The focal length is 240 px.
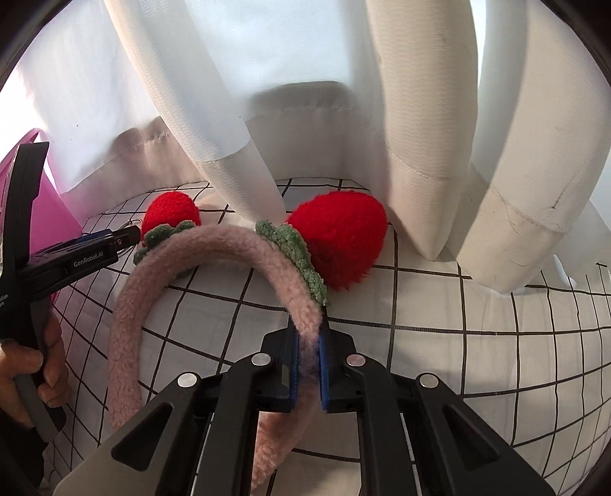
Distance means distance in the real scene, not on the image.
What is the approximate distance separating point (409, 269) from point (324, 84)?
0.438 ft

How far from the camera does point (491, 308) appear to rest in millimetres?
110

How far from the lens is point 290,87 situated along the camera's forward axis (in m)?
0.129

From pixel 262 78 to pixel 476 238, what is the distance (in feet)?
0.555

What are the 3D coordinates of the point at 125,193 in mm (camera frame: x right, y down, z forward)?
(-226, -83, 224)

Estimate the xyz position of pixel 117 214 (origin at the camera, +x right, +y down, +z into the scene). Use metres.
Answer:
(-0.238, -0.057, 0.225)

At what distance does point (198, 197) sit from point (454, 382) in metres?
0.247

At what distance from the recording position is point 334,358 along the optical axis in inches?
3.13

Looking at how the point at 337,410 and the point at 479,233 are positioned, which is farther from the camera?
the point at 479,233

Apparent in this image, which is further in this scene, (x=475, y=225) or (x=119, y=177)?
(x=119, y=177)

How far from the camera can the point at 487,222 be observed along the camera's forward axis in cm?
9.7

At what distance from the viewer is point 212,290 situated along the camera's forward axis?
5.60 inches

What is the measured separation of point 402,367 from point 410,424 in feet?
0.165

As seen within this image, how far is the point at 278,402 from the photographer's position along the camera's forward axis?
6.2 cm

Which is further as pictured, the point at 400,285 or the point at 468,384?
the point at 400,285

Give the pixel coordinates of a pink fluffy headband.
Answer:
(214, 244)

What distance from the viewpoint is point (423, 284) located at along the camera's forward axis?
129mm

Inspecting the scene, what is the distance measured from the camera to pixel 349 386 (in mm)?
67
